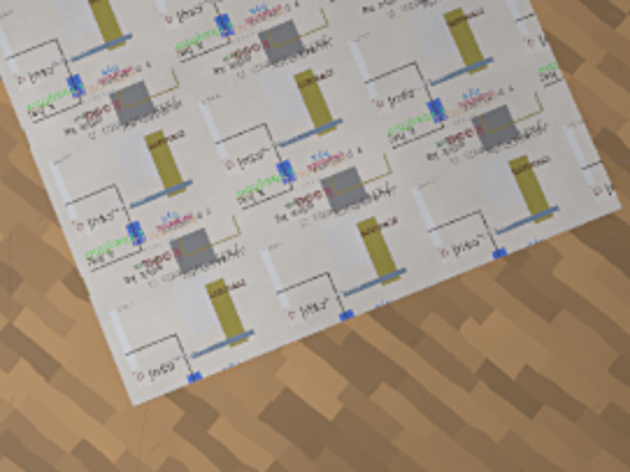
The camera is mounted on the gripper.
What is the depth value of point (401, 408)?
25.0 centimetres.
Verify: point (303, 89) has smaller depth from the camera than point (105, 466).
No.
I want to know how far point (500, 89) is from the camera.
28.3 centimetres.
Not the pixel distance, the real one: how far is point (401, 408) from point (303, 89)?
13.4 centimetres.
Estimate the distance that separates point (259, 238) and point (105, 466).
11.0 centimetres.
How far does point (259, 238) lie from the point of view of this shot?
25.2 centimetres.
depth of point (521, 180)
27.8 centimetres.
